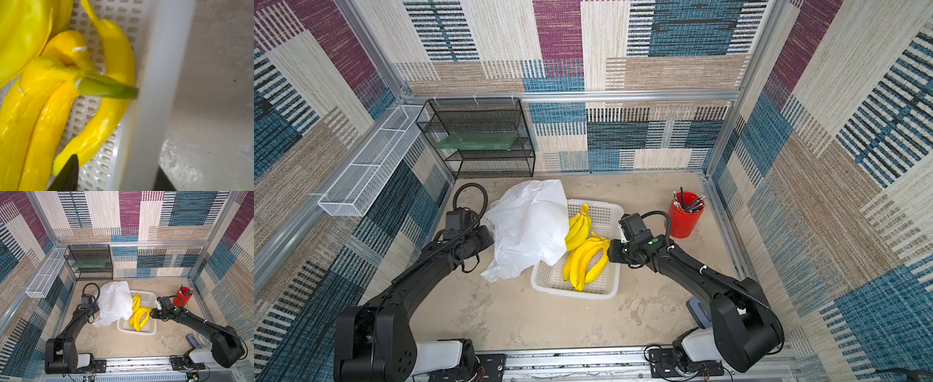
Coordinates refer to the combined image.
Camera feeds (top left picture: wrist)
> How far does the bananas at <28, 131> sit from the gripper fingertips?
Approximately 0.100 m.
